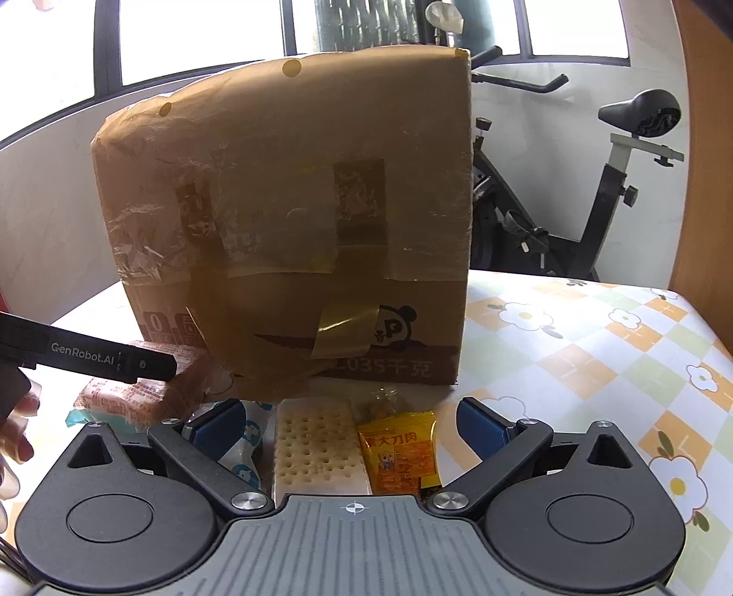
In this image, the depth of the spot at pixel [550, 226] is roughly 118 centimetres.
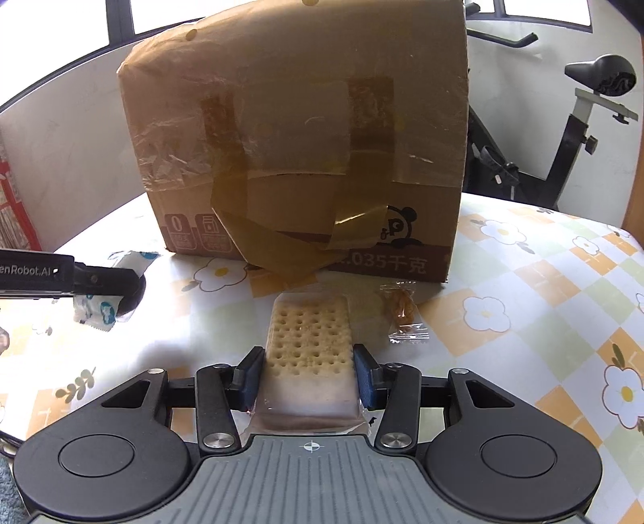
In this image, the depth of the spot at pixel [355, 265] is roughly 26 centimetres.
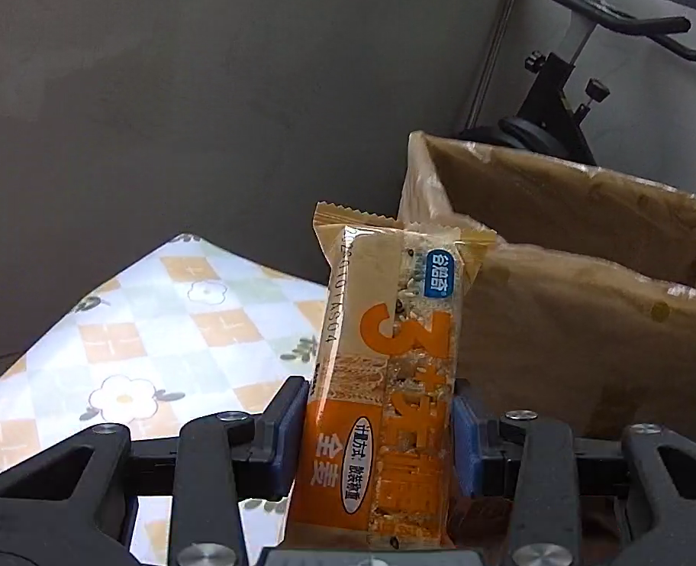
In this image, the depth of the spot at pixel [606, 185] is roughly 43 centimetres.
